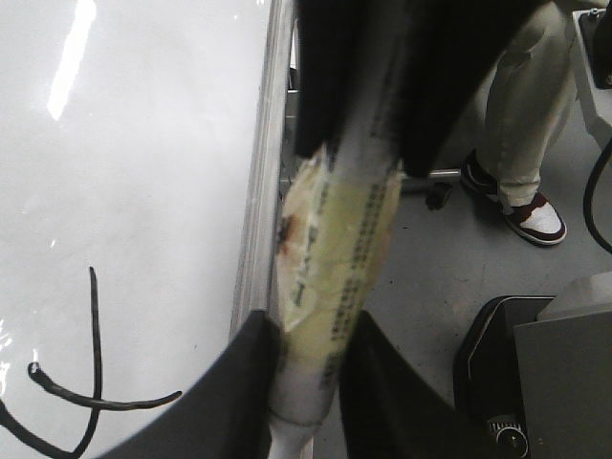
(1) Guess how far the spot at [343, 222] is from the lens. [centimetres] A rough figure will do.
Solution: 9 centimetres.
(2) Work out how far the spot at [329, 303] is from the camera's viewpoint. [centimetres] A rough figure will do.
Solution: 9 centimetres.
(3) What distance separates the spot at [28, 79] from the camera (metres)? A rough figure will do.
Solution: 0.21 metres.
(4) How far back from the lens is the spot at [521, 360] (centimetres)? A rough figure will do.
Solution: 80 centimetres.
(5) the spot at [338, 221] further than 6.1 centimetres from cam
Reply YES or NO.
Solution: YES.
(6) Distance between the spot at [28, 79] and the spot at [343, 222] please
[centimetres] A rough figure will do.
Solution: 19 centimetres.
